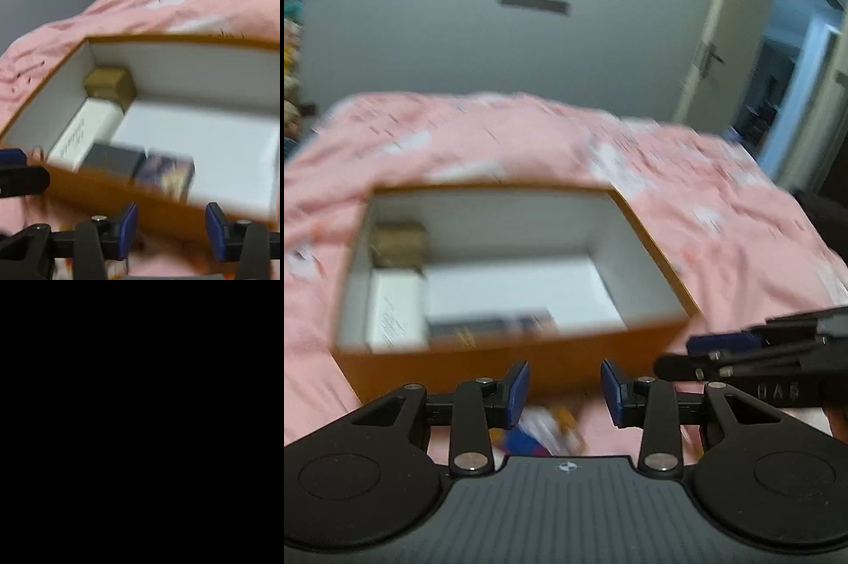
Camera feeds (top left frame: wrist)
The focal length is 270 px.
I want the one farther from the camera, the orange box @ column 119, row 194 or the small gold box @ column 110, row 84.

small gold box

The small gold box @ column 110, row 84 width in cm?

5.5

wondering how long the small gold box @ column 110, row 84 is
Answer in cm.

8.4

